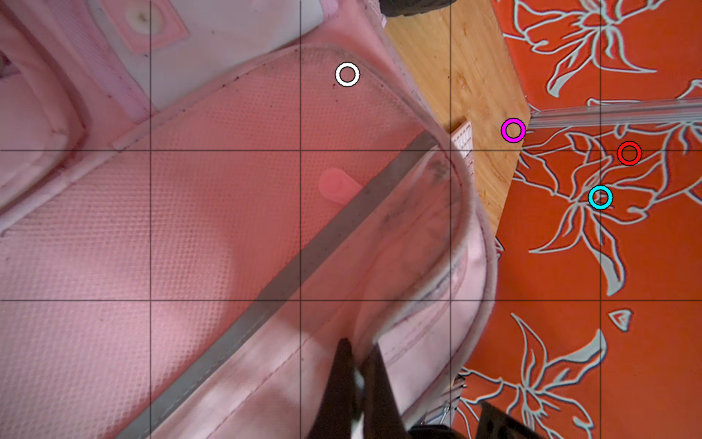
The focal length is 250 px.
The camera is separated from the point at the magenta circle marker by 24.0 inches.
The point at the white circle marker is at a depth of 5.2 inches.
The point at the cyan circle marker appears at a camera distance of 23.4 inches.
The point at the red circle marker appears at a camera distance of 22.8 inches.
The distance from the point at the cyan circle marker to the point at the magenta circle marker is 10.1 inches.
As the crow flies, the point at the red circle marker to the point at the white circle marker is 31.0 inches.
